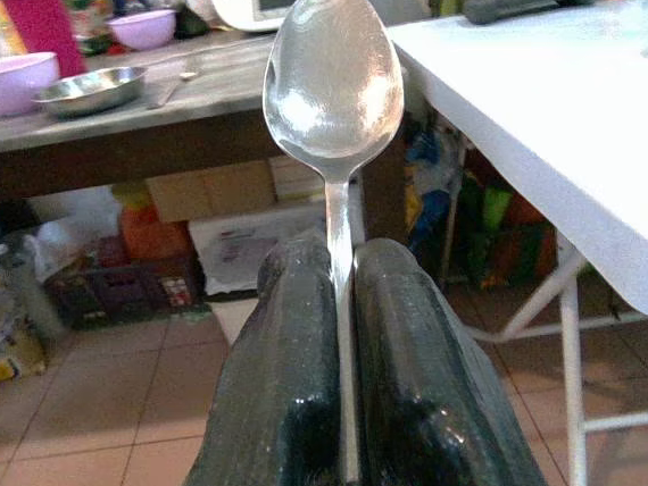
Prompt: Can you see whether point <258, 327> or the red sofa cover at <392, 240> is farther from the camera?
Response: This image doesn't seem to have a red sofa cover in it.

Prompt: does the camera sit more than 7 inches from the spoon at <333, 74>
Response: nope

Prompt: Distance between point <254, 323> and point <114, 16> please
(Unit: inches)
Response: 46.0 inches

